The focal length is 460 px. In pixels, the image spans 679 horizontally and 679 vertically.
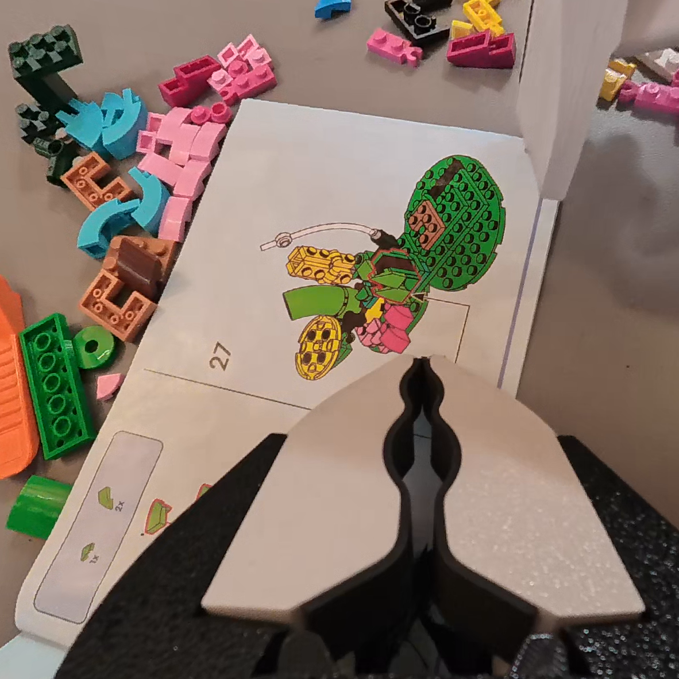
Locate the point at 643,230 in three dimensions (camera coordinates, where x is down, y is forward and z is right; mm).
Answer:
(-35, 142, 102)

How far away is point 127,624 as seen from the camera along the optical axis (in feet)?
0.21

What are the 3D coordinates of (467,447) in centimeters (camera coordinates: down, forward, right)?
(2.2, 8.7, 2.6)

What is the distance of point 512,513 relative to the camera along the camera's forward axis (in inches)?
2.79

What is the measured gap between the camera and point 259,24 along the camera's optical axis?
0.22 m

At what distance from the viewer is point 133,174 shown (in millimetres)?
193

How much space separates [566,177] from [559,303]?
0.147 feet

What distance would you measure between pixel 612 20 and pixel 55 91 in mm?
198

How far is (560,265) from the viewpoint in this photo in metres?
0.14

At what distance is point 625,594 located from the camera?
0.181 ft

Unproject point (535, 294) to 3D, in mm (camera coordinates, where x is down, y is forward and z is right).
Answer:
(-14, 143, 65)

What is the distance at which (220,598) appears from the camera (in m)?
0.07

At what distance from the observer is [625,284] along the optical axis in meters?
0.14

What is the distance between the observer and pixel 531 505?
7.2 cm

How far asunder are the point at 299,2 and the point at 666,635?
0.818 ft
